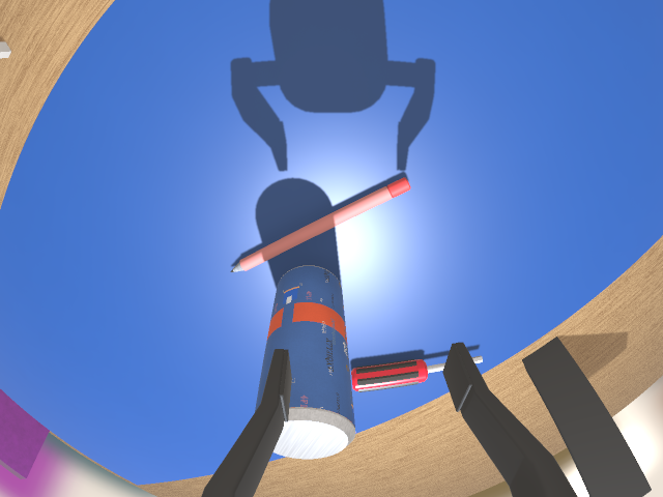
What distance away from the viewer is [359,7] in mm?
160

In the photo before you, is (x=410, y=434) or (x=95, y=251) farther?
(x=410, y=434)

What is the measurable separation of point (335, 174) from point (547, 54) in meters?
0.190

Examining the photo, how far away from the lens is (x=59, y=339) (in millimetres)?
290

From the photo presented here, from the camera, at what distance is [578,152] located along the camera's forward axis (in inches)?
8.03

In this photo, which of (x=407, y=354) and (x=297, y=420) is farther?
(x=407, y=354)

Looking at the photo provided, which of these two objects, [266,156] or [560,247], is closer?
[266,156]

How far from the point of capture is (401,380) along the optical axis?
0.928ft

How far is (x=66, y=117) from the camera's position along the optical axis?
0.177m

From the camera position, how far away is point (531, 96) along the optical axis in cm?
18.5

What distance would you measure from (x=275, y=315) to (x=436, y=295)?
0.467 feet

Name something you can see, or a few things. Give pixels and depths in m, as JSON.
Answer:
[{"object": "pen", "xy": [323, 224], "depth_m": 0.220}, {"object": "screwdriver", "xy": [394, 374], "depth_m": 0.284}, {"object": "can", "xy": [313, 363], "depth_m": 0.156}]

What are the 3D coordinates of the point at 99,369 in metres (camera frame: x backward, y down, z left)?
(-0.313, 0.155, 0.297)

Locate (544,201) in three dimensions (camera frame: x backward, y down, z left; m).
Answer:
(-0.225, -0.040, -0.179)

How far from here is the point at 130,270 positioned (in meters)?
0.245

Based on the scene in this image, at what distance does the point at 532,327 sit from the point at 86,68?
1.575 feet

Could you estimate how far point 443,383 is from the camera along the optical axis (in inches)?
12.89

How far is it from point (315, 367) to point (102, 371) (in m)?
0.343
